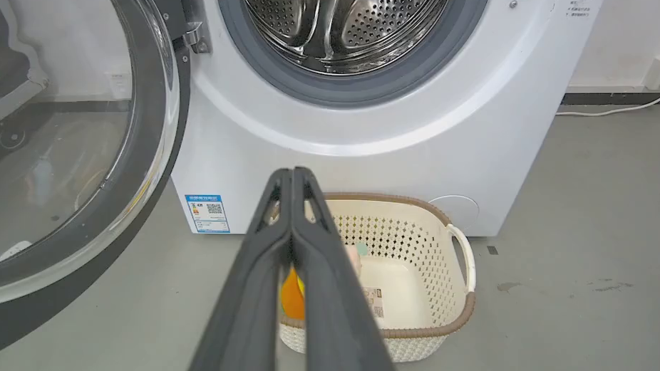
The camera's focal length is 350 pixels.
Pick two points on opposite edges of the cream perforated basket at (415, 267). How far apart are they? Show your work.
Actual size: about 23.9 cm
Edges: (386, 195), (445, 338)
Size in the image = sqrt((445 - 386)^2 + (338 - 195)^2) = 155 px
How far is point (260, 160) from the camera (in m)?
0.579
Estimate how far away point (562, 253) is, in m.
0.663
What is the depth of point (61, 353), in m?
0.573
